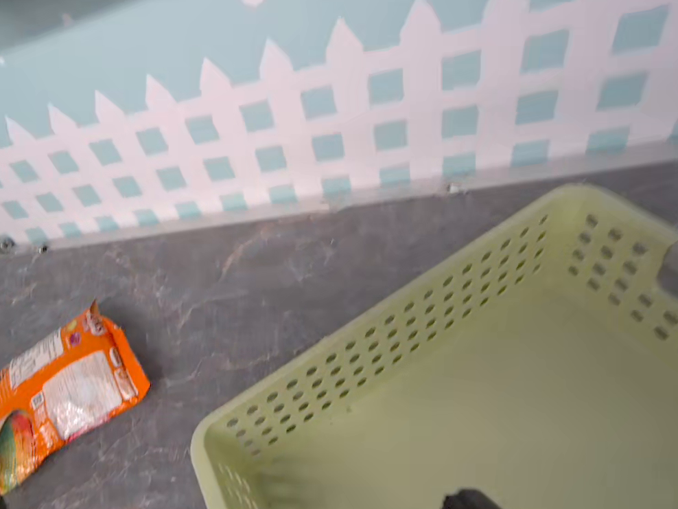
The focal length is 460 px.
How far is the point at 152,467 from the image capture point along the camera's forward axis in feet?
1.128

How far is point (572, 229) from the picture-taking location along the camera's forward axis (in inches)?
14.07

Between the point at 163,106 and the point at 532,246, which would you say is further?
the point at 163,106

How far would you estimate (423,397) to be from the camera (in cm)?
35.3

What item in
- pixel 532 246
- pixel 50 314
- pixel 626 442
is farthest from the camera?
pixel 50 314

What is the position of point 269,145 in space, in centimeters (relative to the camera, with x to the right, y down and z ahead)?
(-7.5, -10.5, 48.2)

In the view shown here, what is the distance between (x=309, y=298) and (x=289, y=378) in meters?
0.137

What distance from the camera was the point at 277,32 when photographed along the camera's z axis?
0.399 meters

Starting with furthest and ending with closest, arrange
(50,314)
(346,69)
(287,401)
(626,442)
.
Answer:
(50,314)
(346,69)
(626,442)
(287,401)

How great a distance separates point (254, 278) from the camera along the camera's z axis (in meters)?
0.447

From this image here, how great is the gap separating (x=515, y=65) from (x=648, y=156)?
0.140 m

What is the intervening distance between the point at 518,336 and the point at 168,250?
0.341 metres

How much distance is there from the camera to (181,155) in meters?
0.486

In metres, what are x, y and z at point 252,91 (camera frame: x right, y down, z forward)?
(-0.085, -0.144, 0.436)

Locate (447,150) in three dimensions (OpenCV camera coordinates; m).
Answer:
(0.098, -0.094, 0.494)

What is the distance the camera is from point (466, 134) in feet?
1.585

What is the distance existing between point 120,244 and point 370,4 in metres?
0.353

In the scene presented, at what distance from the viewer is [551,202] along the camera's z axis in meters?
0.342

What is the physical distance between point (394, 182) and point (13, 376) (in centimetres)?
43.1

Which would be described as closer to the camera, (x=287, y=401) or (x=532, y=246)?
(x=287, y=401)

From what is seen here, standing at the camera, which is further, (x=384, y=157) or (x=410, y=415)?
(x=384, y=157)

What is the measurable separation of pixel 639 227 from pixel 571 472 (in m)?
0.141

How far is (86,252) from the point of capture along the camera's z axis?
1.686 feet
